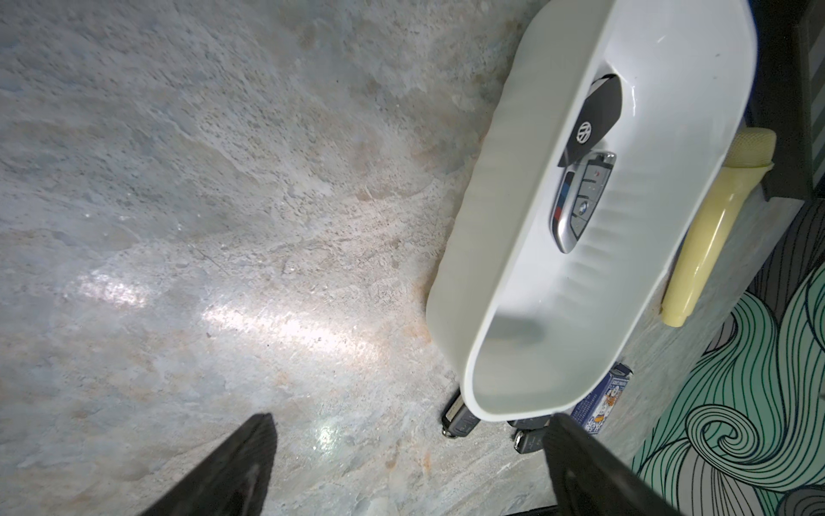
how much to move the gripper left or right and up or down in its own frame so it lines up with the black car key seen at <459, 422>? 4.5 cm right, then 13.8 cm down.
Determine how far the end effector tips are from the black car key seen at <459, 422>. Around 17.6 cm.
